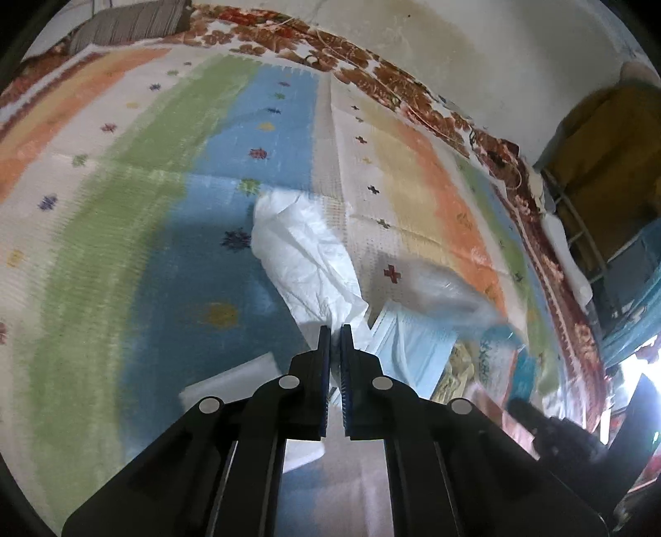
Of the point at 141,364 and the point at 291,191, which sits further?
the point at 291,191

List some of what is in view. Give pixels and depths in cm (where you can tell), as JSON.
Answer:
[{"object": "wall", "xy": [474, 49]}, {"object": "striped bedspread", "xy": [123, 231], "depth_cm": 13.5}, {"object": "crumpled white plastic wrapper", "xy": [303, 256], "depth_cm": 15.6}, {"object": "grey striped pillow", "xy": [127, 22]}]

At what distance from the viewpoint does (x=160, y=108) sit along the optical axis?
0.203 metres

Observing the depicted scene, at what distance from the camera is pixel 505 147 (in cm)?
81.1

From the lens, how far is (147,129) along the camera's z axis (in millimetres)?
183

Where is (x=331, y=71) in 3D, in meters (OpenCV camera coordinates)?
(-0.007, -0.489, 0.474)

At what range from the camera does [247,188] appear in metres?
0.206

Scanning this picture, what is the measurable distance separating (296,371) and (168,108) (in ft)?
1.074

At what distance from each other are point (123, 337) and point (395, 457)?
6.00 inches

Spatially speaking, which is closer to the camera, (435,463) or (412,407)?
(435,463)

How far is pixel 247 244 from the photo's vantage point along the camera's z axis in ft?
0.594

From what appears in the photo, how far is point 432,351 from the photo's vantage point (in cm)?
17.0

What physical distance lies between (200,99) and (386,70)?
0.654m

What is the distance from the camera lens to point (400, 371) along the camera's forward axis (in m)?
0.162

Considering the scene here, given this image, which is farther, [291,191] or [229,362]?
[291,191]

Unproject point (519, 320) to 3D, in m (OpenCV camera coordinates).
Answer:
(0.303, 0.077, 0.332)

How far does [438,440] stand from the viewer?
0.060 meters

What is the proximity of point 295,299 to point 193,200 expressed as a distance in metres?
0.119
